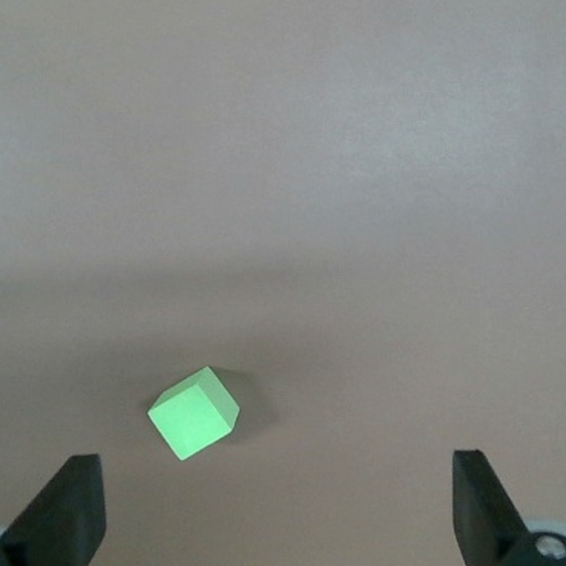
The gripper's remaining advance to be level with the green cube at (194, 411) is 15.6 in.
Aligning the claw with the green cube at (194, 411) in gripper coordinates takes 4.2 in left and 5.9 in down.
